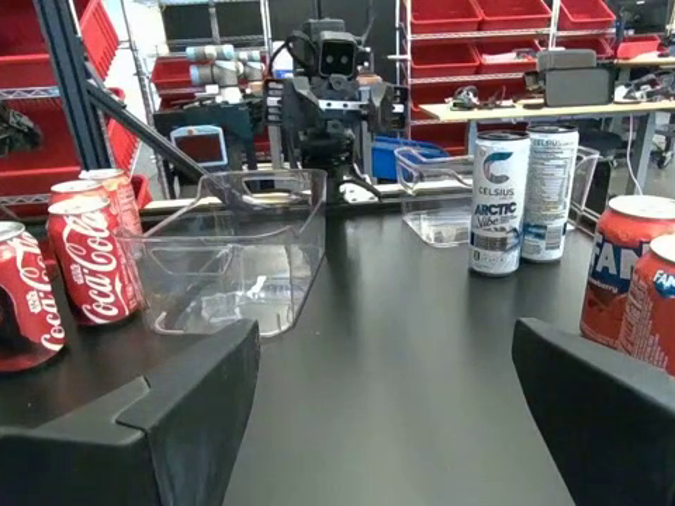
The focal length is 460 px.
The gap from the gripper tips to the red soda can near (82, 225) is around 41.0 cm.
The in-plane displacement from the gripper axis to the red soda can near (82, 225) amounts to 25.8 cm to the left and 6.7 cm down.
